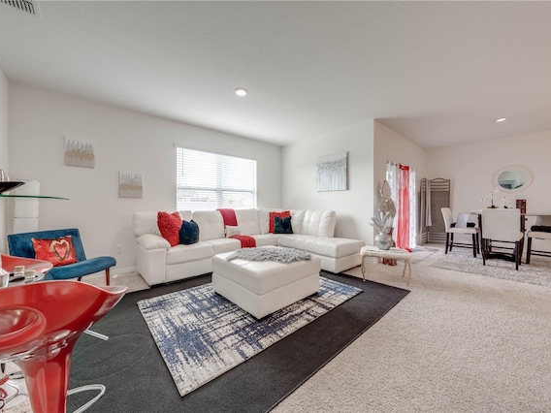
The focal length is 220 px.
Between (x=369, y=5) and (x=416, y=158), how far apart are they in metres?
4.73

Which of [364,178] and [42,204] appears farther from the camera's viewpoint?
[364,178]

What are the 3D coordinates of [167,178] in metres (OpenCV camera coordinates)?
(-1.85, -0.47, 3.88)

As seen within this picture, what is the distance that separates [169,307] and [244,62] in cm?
262

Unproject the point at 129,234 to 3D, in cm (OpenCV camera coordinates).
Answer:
(-227, 43, 352)

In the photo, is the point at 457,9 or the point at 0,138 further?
the point at 0,138

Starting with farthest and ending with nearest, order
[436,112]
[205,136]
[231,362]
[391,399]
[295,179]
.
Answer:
[295,179] → [205,136] → [436,112] → [231,362] → [391,399]

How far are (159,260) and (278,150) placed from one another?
3754mm

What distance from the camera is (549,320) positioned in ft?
6.41

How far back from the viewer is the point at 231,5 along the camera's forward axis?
1628mm

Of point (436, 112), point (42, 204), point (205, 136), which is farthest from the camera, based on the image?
point (205, 136)

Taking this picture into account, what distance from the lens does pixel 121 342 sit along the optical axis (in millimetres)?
1746

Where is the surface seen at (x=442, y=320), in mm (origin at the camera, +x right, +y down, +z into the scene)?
(1533, 1042, 1987)

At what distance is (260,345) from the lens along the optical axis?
168 centimetres

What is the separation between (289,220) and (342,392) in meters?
3.30

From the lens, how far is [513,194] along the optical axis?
15.7 feet

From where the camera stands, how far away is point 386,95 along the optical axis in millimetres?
2938

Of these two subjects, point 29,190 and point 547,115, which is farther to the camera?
point 547,115

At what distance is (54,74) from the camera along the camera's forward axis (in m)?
2.56

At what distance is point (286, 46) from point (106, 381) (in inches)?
112

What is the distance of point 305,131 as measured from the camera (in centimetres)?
444

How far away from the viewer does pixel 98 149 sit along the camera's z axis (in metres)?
3.27

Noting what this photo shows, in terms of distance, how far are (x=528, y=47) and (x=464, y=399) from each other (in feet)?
9.62
